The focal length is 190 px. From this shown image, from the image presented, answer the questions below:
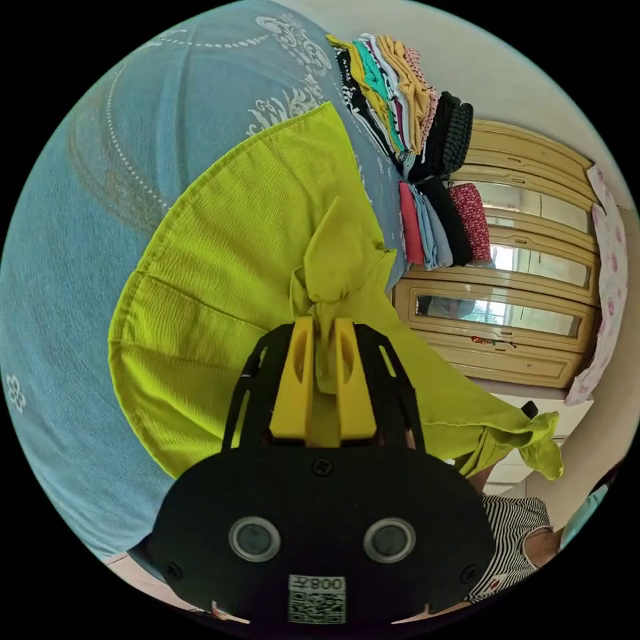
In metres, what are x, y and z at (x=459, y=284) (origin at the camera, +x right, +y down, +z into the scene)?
(1.166, -0.363, 1.310)

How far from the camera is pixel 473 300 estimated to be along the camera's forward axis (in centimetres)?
130.5

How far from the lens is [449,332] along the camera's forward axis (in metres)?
1.523

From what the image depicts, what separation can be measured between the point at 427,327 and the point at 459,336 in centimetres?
34.1

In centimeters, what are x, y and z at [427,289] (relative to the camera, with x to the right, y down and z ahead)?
(92.7, -33.5, 147.1)

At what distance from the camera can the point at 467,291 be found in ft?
4.256

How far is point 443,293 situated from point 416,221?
0.835 m

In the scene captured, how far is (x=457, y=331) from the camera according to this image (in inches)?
58.33

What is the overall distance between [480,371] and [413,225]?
1641mm

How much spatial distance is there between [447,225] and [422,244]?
18.1 cm

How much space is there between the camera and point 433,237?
0.849 m

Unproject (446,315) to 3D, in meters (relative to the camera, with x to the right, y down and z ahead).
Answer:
(1.133, -0.106, 1.486)

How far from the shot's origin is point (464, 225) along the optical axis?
0.745 m

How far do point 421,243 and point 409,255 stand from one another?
4.20 inches

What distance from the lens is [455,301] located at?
1399 mm

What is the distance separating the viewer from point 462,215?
0.731 m

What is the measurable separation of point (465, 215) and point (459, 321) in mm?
1023

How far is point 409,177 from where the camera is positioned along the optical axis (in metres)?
0.775
